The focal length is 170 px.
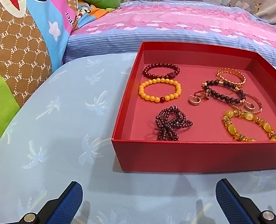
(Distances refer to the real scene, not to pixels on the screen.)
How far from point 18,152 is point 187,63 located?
0.33 metres

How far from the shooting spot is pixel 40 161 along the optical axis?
0.575ft

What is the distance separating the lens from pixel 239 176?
0.14 metres

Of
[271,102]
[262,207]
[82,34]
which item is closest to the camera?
[262,207]

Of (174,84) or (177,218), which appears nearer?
(177,218)

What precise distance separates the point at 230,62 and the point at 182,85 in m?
0.13

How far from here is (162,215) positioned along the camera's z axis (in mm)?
122

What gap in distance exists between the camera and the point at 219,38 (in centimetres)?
38.0

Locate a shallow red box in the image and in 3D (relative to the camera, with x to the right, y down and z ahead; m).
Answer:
(213, 152), at (0.060, 0.031, 0.122)

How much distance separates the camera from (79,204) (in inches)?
4.01

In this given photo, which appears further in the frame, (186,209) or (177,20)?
(177,20)

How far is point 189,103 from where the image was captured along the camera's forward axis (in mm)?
228

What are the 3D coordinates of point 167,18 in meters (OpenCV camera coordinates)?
(0.099, -0.336, 0.535)

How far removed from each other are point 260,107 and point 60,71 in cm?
40.2

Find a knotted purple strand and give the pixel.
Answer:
(171, 124)

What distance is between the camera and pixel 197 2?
2.975 feet

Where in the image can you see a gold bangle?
(230, 76)

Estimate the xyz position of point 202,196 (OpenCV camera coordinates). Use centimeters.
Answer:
(5.8, 7.5, 13.1)

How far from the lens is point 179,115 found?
19.6 cm

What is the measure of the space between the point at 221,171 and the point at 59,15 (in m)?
0.53
